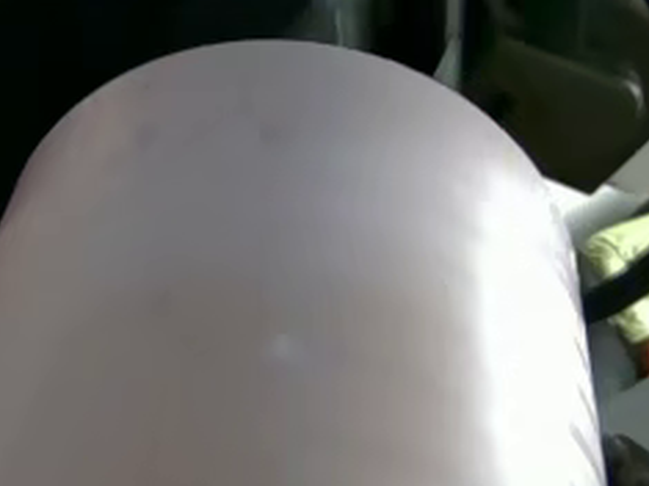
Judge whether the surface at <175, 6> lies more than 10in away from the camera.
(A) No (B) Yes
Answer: (A)
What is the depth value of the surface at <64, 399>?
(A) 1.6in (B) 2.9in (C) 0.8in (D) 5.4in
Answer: (B)
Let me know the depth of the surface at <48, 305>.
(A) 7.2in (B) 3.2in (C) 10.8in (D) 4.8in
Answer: (B)
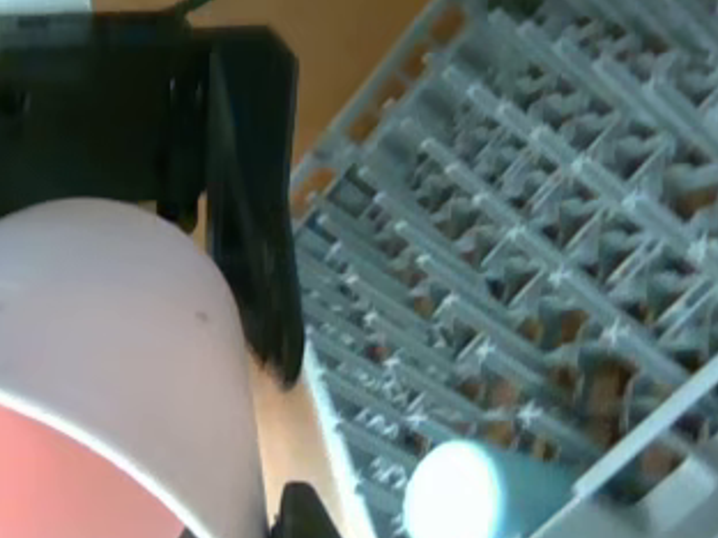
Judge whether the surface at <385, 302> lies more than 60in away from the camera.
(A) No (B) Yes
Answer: (A)
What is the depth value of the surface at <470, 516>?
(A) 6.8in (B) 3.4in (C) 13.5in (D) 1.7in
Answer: (C)
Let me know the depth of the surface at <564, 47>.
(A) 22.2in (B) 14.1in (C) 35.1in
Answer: (A)
